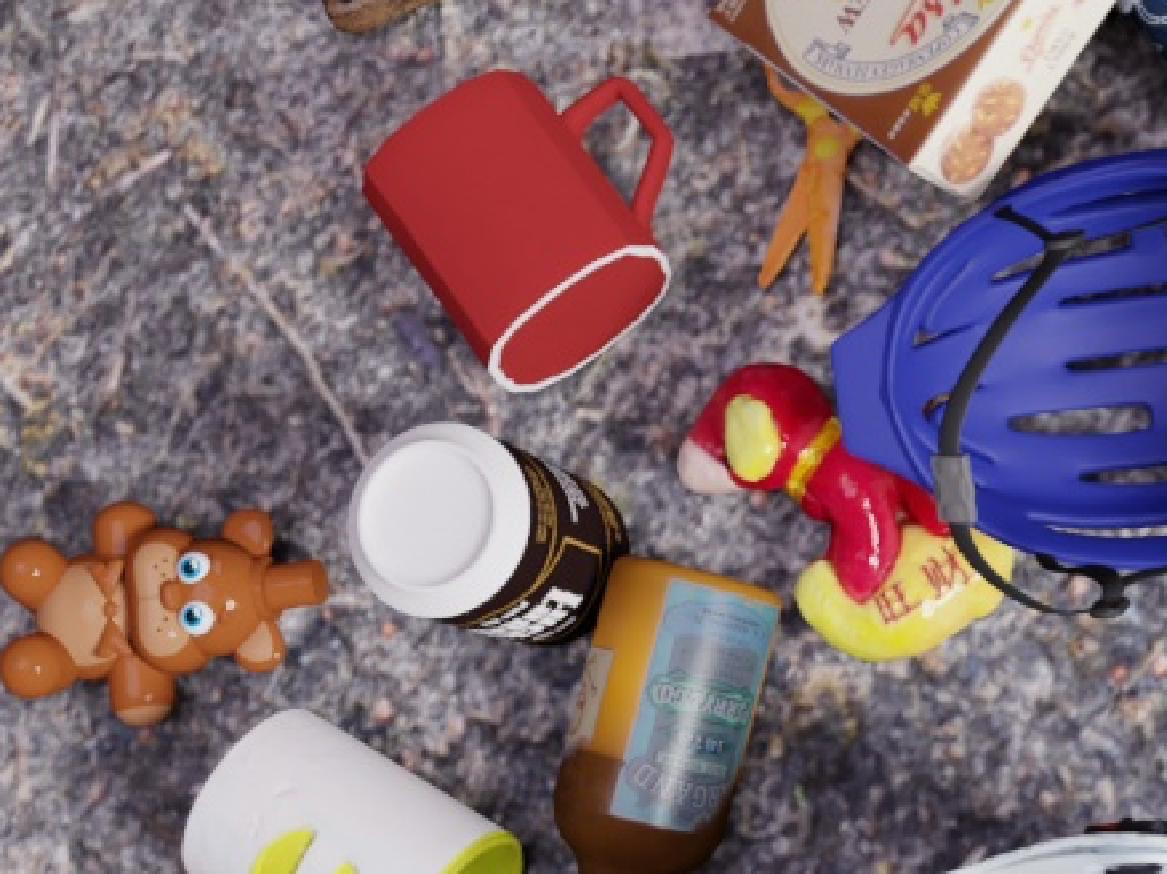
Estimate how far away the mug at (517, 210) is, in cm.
98.2
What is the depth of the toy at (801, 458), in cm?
94.1
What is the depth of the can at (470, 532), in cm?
93.6
